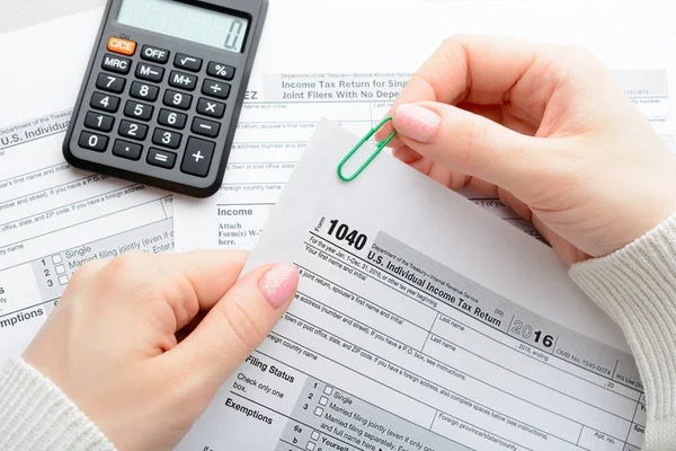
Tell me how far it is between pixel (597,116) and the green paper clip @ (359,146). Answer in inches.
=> 4
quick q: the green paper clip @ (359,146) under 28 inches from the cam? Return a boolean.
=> True
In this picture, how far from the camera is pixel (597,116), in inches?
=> 16
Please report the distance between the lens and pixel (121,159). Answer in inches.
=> 17
